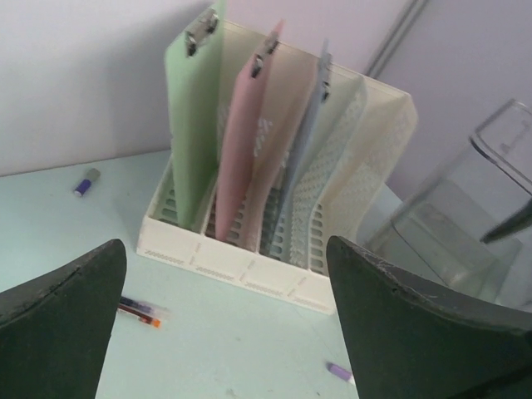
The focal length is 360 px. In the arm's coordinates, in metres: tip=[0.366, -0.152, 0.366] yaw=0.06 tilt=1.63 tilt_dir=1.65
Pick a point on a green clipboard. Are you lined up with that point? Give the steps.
Green clipboard: pixel (194, 51)
Going straight down, the gripper lands: below the image
Offset right in the image ≈ -0.015 m
Offset up in the image ≈ 0.330 m
Image right, in the arm's axes = (cos(yaw), sin(yaw)) = (cos(0.06), sin(0.06)) = (0.998, 0.060)
Image up, in the arm's axes = (-sin(yaw), cos(yaw)) = (-0.060, 0.998)
Move = offset right × image right + offset up × image up = -0.015 × (0.998, 0.060) + 0.330 × (-0.060, 0.998) = (-0.035, 0.328) m
Goal = tip + move = (0.366, -0.152) + (-0.035, 0.328) = (0.331, 0.176) m
Length of the move = √((-0.035)² + 0.328²) = 0.330 m
Lined up (within 0.02 m)? 0.330 ≥ 0.02, so no
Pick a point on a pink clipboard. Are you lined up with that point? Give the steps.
Pink clipboard: pixel (250, 82)
Going straight down, the gripper lands: below the image
Offset right in the image ≈ 0.054 m
Offset up in the image ≈ 0.298 m
Image right, in the arm's axes = (cos(yaw), sin(yaw)) = (cos(0.06), sin(0.06)) = (0.998, 0.060)
Image up, in the arm's axes = (-sin(yaw), cos(yaw)) = (-0.060, 0.998)
Move = offset right × image right + offset up × image up = 0.054 × (0.998, 0.060) + 0.298 × (-0.060, 0.998) = (0.036, 0.301) m
Goal = tip + move = (0.366, -0.152) + (0.036, 0.301) = (0.402, 0.149) m
Length of the move = √(0.036² + 0.301²) = 0.303 m
Lined up (within 0.02 m)? 0.303 ≥ 0.02, so no
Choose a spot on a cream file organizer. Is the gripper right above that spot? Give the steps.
Cream file organizer: pixel (184, 248)
Going straight down, the gripper lands: below the image
Offset right in the image ≈ 0.029 m
Offset up in the image ≈ 0.213 m
Image right, in the arm's axes = (cos(yaw), sin(yaw)) = (cos(0.06), sin(0.06)) = (0.998, 0.060)
Image up, in the arm's axes = (-sin(yaw), cos(yaw)) = (-0.060, 0.998)
Move = offset right × image right + offset up × image up = 0.029 × (0.998, 0.060) + 0.213 × (-0.060, 0.998) = (0.016, 0.214) m
Goal = tip + move = (0.366, -0.152) + (0.016, 0.214) = (0.382, 0.062) m
Length of the move = √(0.016² + 0.214²) = 0.215 m
Lined up (within 0.02 m)? 0.215 ≥ 0.02, so no
